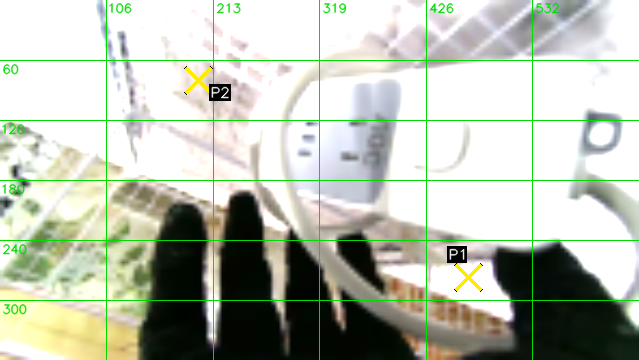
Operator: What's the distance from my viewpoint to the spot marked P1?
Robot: 15.6 inches
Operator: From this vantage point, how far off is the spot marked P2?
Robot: 7.9 inches
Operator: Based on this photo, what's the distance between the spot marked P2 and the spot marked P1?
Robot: 16.8 inches
